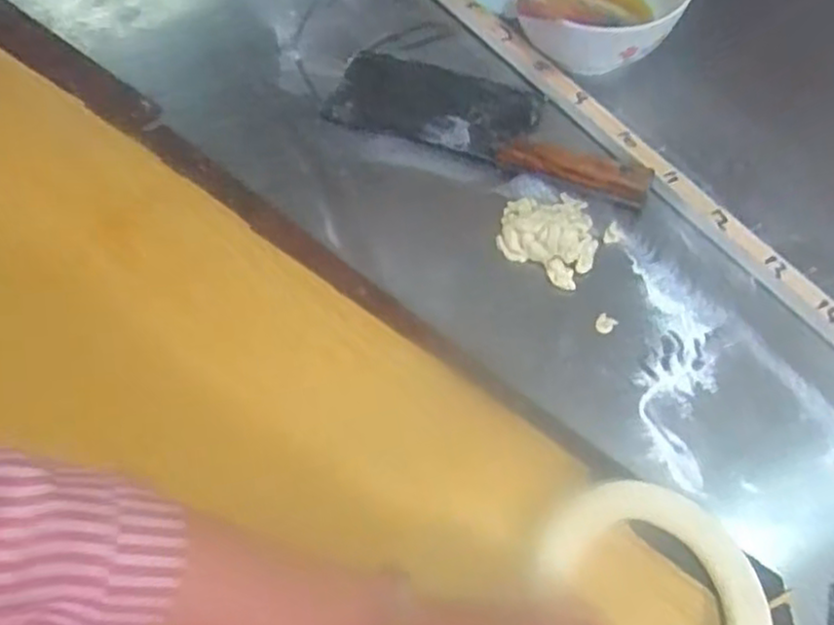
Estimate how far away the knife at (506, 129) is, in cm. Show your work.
Edge pixels: (335, 88), (652, 177)
Actual span parallel to the image plane: about 26.6 cm
Span in pixels = sqrt((652 - 335)^2 + (177 - 88)^2) = 329 px
Focal length: about 740 px
Distance from the camera = focal length * actual span / span in pixels = 740 * 26.6 / 329 = 59.8 cm
